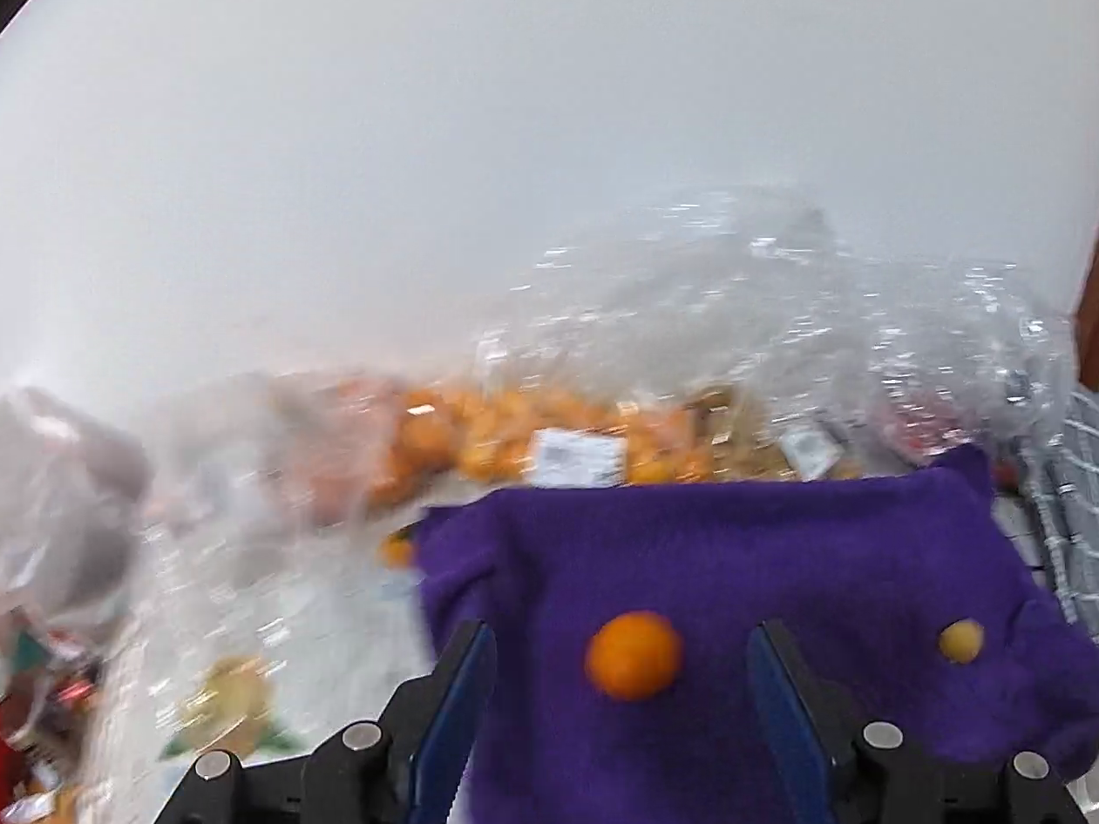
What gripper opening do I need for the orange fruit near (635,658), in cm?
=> about 4.4 centimetres
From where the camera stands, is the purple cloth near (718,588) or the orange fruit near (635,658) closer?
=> the orange fruit
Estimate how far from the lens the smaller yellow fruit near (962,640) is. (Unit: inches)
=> about 9.9 inches
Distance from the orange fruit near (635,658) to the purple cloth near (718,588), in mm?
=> about 83 millimetres
